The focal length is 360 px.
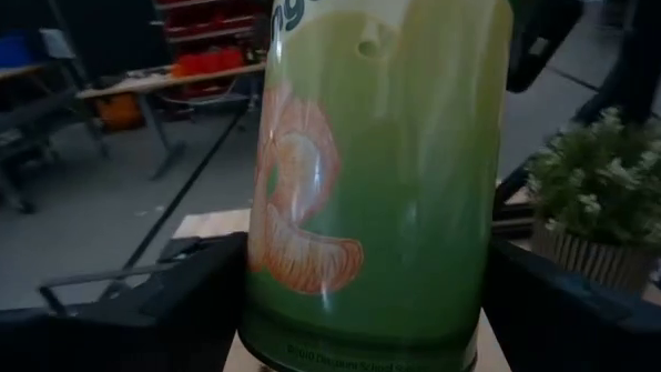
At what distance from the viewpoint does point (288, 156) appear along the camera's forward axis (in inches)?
3.09

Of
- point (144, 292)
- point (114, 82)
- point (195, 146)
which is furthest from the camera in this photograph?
point (195, 146)

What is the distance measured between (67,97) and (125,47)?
2.738 ft

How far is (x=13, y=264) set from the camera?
7.224ft

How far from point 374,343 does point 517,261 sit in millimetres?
40

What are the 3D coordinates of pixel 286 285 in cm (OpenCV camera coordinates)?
(-1.0, 2.2, 7.9)

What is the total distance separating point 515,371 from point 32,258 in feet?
9.51

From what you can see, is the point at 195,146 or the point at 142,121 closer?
the point at 195,146

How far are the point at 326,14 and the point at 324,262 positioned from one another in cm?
5.2

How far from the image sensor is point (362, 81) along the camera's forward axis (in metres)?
0.07

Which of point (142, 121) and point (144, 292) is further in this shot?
point (142, 121)

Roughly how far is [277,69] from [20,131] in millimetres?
4087

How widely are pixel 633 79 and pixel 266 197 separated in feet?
1.75

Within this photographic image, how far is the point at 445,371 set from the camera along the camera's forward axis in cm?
8.0

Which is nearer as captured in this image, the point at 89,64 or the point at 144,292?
the point at 144,292

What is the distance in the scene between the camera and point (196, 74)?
107.03 inches

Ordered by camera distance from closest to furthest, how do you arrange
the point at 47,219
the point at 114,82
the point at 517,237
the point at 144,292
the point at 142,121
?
the point at 144,292
the point at 517,237
the point at 47,219
the point at 114,82
the point at 142,121

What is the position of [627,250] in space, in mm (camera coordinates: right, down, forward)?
(311, 67, 367)

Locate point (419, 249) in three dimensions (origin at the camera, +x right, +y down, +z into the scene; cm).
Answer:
(1.9, 1.3, 7.5)

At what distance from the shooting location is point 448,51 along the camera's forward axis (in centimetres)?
7.4

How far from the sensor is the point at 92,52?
12.050ft

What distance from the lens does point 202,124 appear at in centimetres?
410.4

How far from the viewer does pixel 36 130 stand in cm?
317.7
